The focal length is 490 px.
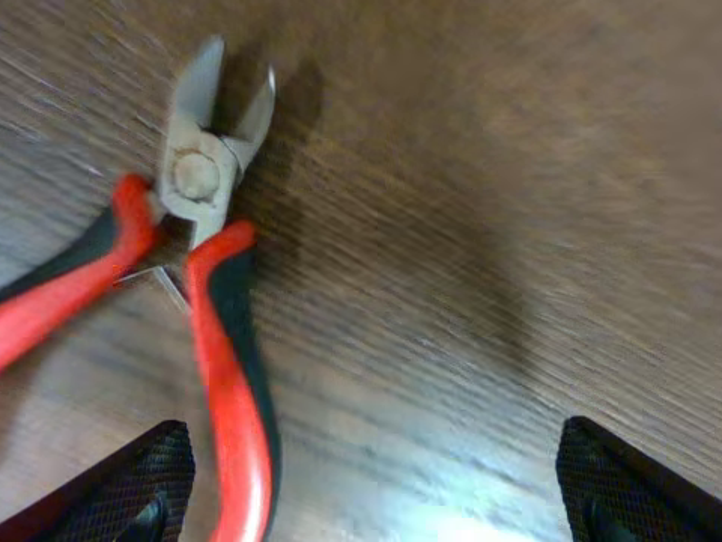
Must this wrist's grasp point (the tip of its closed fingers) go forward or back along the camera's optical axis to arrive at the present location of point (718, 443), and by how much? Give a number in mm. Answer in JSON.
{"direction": "forward", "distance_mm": 19}

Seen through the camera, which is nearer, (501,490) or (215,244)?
(215,244)

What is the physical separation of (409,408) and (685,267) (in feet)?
0.224

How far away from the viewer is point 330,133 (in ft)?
0.309

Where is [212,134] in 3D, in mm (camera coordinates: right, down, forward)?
(-26, -24, 88)

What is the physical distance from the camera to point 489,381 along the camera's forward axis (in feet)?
0.350

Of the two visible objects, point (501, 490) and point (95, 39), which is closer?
point (95, 39)

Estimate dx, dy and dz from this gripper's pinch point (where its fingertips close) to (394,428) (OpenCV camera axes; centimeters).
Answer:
(0.5, 0.1, 1.2)

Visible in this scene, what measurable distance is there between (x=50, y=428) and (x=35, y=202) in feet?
0.152

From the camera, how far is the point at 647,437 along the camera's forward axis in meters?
0.112

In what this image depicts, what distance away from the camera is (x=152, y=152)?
9.3 centimetres

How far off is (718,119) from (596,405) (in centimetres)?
6.7

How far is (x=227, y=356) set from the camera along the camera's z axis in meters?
0.095

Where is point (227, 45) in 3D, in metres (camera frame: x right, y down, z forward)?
(-0.024, -0.041, 0.090)

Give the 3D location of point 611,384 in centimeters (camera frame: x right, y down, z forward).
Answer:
(5.7, 2.6, 10.9)

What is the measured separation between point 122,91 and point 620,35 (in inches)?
3.76

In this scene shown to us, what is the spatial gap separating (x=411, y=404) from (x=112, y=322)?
0.209 ft

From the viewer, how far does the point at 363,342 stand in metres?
0.103

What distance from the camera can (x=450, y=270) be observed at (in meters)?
0.101

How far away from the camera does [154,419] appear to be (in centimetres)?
10.3

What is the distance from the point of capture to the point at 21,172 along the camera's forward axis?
3.63 inches

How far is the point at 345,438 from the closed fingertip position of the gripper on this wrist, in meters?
0.014

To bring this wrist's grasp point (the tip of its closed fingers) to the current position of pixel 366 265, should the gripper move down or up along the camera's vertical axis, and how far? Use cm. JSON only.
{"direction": "up", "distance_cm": 3.5}

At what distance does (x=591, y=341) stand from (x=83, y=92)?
0.373 feet
